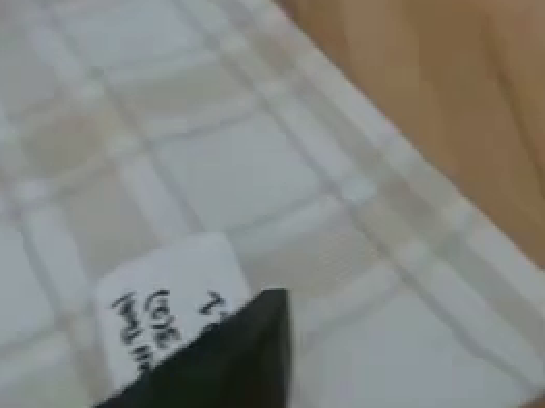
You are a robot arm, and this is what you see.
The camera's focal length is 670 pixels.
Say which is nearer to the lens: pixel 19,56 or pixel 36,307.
pixel 36,307

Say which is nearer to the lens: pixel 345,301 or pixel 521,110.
pixel 345,301

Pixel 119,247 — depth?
19 centimeters

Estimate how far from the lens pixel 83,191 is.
20 centimeters

